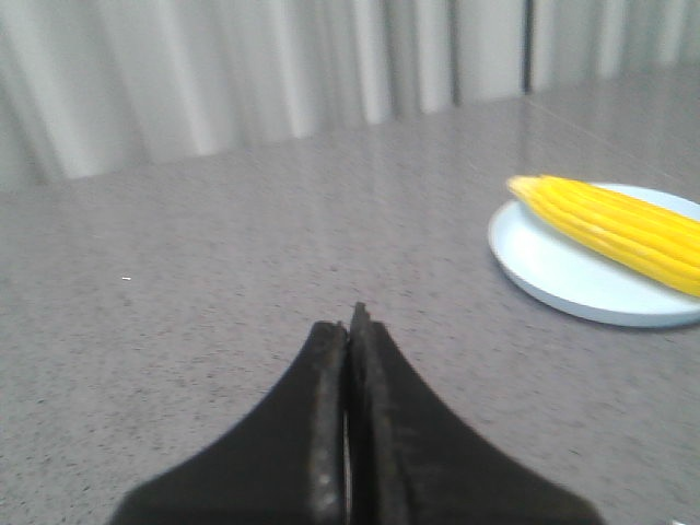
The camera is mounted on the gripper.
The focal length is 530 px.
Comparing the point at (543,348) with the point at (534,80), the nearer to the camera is the point at (543,348).
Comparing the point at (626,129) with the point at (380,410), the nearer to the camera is the point at (380,410).
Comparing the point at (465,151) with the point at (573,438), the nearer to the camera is the point at (573,438).
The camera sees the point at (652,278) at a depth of 0.398 metres.
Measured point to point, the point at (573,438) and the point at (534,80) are 0.642 metres apart.
